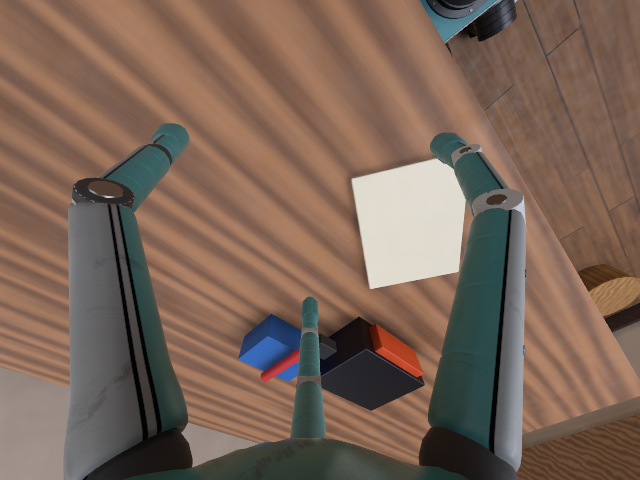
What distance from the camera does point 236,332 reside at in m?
0.465

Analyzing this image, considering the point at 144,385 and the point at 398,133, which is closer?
the point at 144,385

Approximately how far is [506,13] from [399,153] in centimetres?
69.0

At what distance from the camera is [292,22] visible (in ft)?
0.745

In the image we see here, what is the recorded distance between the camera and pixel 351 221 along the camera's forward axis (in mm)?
343

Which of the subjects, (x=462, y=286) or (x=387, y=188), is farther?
(x=387, y=188)

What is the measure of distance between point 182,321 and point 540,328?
0.724 meters

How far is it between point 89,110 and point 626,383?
1.252 metres

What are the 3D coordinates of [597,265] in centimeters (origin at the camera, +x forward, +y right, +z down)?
(152.1, 180.1, 16.5)

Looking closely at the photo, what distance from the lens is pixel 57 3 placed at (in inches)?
8.47

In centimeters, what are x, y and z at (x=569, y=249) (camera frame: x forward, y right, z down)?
(145.3, 154.7, 5.9)

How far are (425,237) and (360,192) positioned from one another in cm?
12.7

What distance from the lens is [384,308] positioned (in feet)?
1.453

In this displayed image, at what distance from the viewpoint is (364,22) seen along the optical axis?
22.9 centimetres

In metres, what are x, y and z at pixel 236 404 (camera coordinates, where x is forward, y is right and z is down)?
(0.617, -0.220, 0.433)

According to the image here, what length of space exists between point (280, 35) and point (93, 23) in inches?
6.95

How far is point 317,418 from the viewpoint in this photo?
0.104m

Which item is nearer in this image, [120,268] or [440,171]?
[120,268]

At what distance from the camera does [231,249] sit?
1.188 feet

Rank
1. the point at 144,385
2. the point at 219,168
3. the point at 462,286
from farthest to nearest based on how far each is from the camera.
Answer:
the point at 219,168
the point at 462,286
the point at 144,385

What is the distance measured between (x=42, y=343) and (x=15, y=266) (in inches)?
8.04

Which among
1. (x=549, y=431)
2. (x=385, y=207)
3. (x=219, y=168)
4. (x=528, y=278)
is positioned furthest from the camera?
(x=549, y=431)

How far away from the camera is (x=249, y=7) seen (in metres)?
0.221
